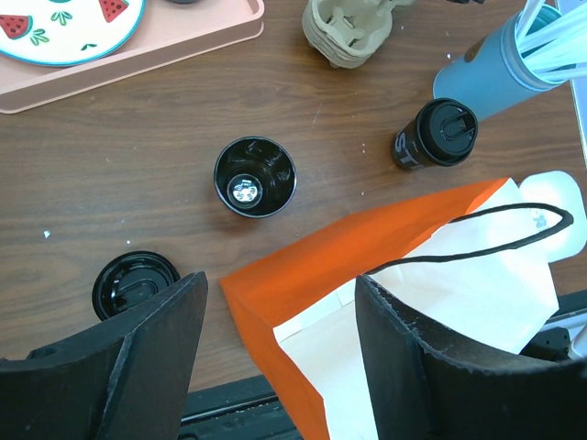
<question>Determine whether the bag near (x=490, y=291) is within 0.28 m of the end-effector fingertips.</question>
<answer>yes</answer>
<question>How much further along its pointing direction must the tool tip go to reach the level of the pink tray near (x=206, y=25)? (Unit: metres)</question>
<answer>approx. 0.427 m</answer>
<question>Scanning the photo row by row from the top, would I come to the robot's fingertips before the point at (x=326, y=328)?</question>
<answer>yes</answer>
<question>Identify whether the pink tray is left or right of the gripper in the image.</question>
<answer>left</answer>
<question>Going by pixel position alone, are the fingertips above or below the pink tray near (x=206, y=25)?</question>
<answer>below</answer>
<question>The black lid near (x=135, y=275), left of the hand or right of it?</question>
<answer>left</answer>
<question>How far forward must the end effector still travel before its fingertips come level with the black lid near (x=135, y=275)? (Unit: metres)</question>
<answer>approx. 0.145 m</answer>
